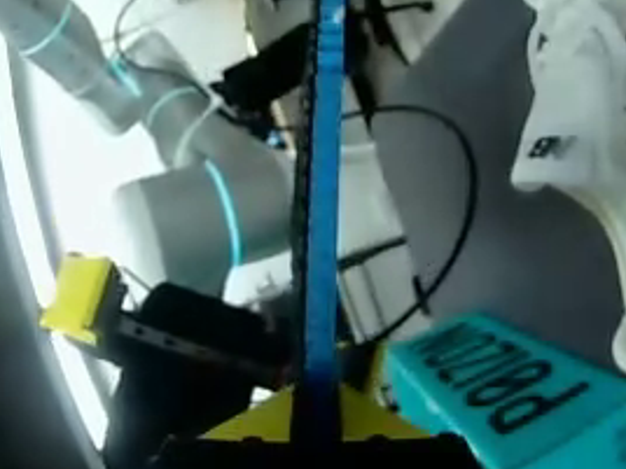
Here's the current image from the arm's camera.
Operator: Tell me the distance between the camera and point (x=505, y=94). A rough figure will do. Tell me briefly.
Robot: 18 inches from the camera.
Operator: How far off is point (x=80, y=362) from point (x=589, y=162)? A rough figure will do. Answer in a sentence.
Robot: I get 128 inches.
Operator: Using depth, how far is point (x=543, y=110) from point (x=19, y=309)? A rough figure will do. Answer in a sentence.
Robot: I'd say 138 inches.
